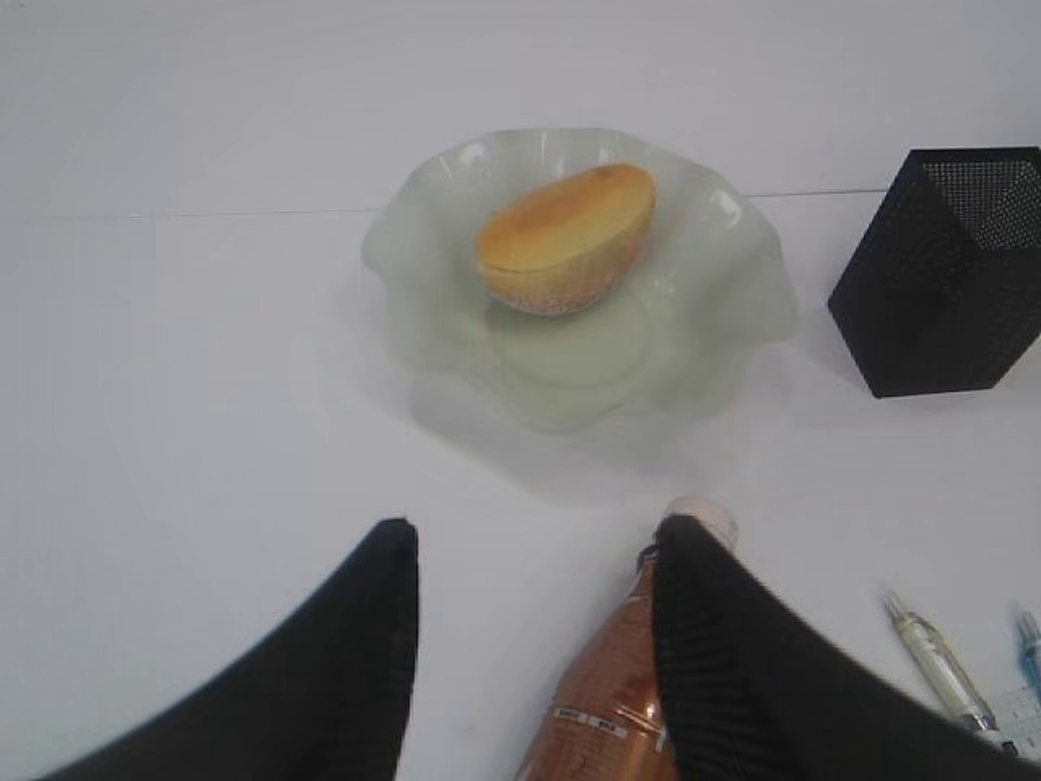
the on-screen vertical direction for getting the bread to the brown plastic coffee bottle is down
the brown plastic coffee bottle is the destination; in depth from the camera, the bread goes closer
